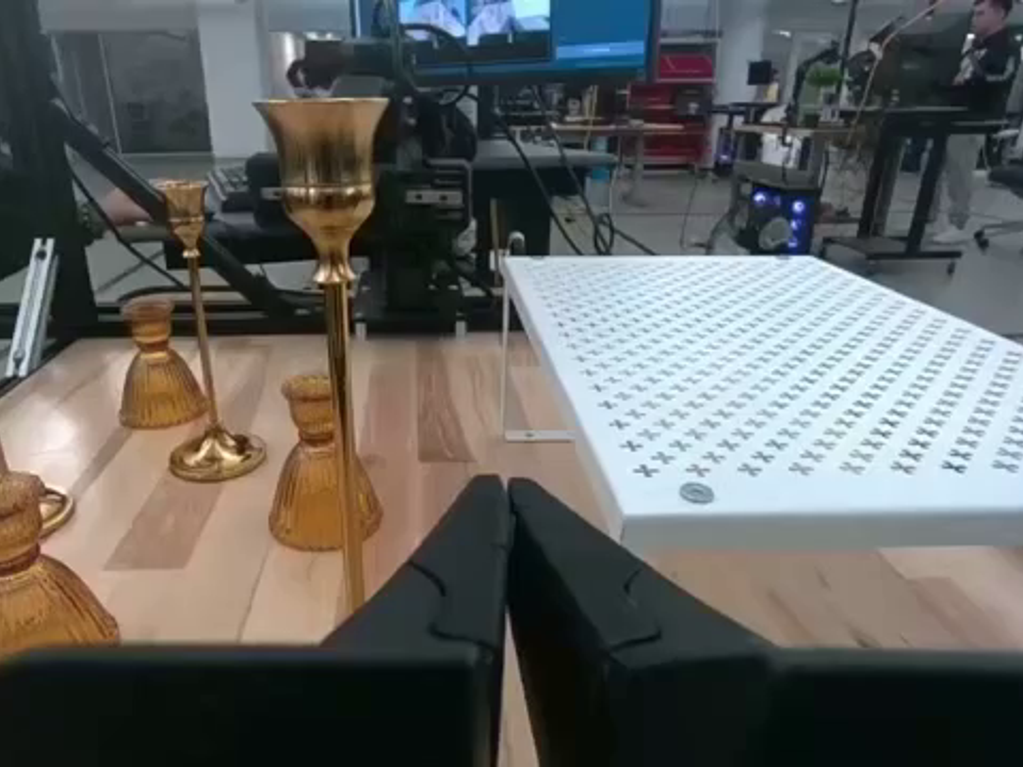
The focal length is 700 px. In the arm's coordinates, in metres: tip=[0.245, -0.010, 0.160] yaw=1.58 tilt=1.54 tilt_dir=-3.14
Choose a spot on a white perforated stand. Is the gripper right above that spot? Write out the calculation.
White perforated stand: pixel (802, 416)
Where the gripper would land: below the image
Error right in the image: about 0.118 m
Error up in the image: about 0.130 m
Image right, in the arm's axes = (cos(yaw), sin(yaw)) = (cos(1.58), sin(1.58)) = (-0.009, 1.000)
Image up, in the arm's axes = (-sin(yaw), cos(yaw)) = (-1.000, -0.009)
Move = error right * image right + error up * image up = 0.118 * (-0.009, 1.000) + 0.130 * (-1.000, -0.009) = (-0.131, 0.117) m
Goal = tip + move = (0.245, -0.010) + (-0.131, 0.117) = (0.114, 0.107) m
Distance to move = sqrt((-0.131)^2 + 0.117^2) = 0.176 m
Lined up (within 0.02 m)? 0.176 >= 0.02, so no
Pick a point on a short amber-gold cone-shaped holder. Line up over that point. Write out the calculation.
Short amber-gold cone-shaped holder: pixel (28, 608)
Where the gripper would land: below the image
Error right in the image: about -0.186 m
Error up in the image: about 0.143 m
Image right, in the arm's axes = (cos(yaw), sin(yaw)) = (cos(1.58), sin(1.58)) = (-0.009, 1.000)
Image up, in the arm's axes = (-sin(yaw), cos(yaw)) = (-1.000, -0.009)
Move = error right * image right + error up * image up = -0.186 * (-0.009, 1.000) + 0.143 * (-1.000, -0.009) = (-0.141, -0.187) m
Goal = tip + move = (0.245, -0.010) + (-0.141, -0.187) = (0.104, -0.197) m
Distance to move = sqrt((-0.141)^2 + (-0.187)^2) = 0.234 m
Lined up already (within 0.02 m)? 0.234 >= 0.02, so no
